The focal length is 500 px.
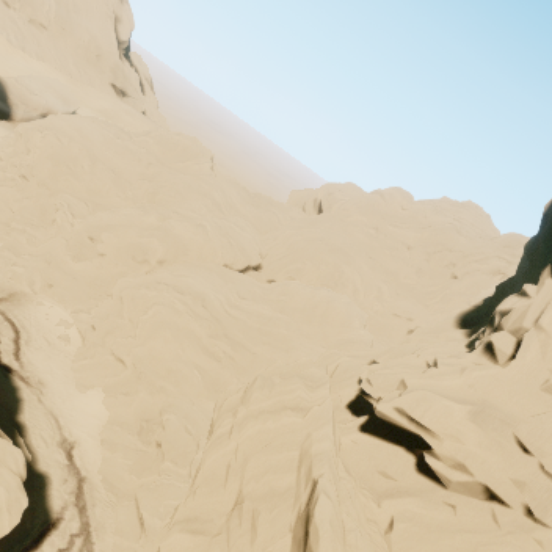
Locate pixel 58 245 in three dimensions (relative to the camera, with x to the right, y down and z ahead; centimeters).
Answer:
(-1867, -242, 4641)

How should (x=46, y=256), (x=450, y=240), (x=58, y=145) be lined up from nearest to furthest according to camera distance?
(x=46, y=256) → (x=450, y=240) → (x=58, y=145)

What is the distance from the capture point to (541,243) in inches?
673

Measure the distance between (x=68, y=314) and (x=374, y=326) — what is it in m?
26.1

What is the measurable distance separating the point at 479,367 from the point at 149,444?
24.6 meters

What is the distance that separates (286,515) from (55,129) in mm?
50244

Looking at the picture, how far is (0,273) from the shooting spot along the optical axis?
145 feet

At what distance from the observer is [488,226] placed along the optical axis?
61.1 metres

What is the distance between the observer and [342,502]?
500 inches

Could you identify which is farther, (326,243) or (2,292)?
(326,243)

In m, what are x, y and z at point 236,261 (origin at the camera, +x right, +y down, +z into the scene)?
(-3.29, -1.12, 44.65)

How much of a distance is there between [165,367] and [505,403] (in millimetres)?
25643

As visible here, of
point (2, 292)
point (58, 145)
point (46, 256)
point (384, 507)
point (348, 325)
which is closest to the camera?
point (384, 507)

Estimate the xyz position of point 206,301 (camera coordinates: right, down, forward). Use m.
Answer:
(-4.94, 2.04, 37.41)

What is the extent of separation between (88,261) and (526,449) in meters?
40.8

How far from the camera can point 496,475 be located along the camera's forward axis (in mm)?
12510

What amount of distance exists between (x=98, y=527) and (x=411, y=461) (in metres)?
20.8

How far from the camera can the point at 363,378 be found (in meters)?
17.2

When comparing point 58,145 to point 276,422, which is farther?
point 58,145

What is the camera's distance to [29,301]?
141 feet

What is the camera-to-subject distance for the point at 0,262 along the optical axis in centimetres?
4539

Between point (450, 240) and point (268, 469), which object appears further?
point (450, 240)

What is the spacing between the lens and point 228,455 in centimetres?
1636
